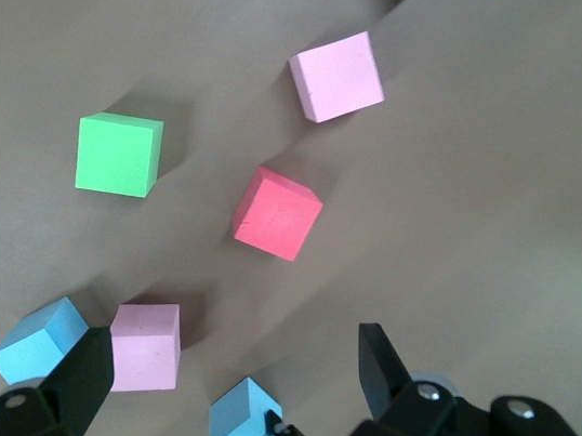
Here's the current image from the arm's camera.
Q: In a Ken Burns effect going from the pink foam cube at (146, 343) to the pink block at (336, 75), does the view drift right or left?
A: Right
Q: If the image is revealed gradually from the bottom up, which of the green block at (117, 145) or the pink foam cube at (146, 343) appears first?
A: The pink foam cube
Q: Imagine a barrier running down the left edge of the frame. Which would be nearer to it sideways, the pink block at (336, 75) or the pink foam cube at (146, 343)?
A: The pink foam cube
